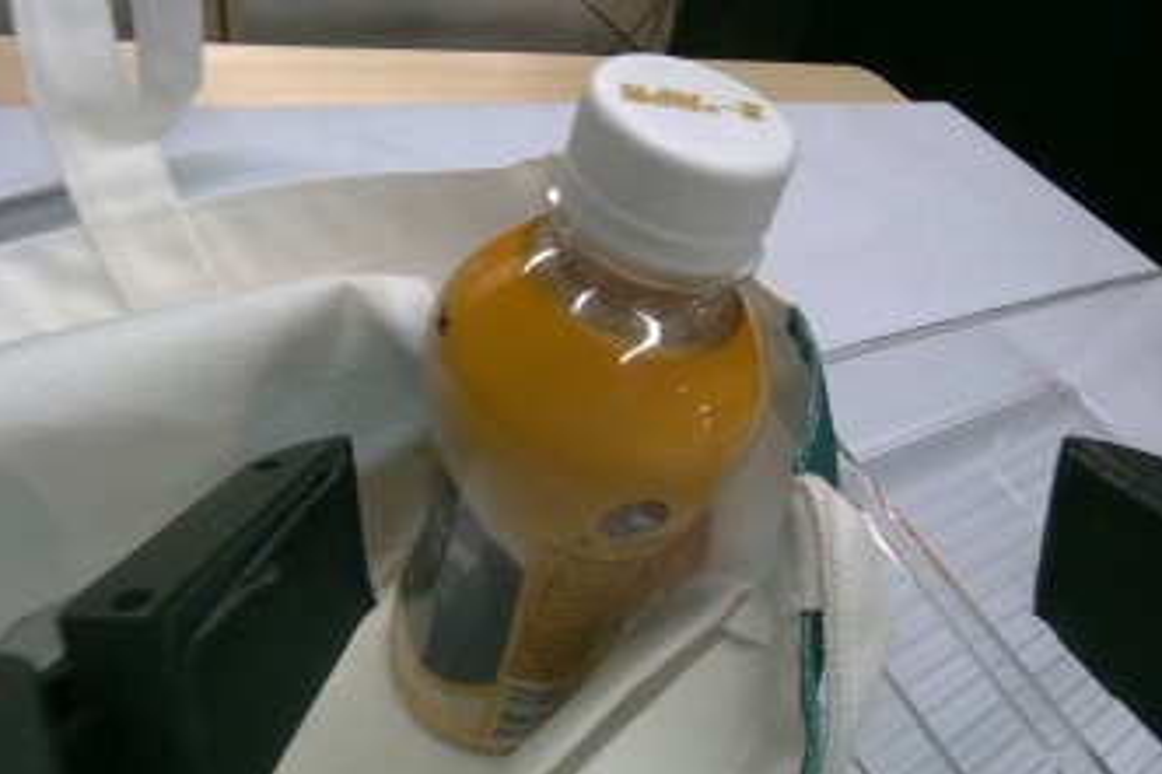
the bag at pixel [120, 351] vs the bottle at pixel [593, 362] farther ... the bag
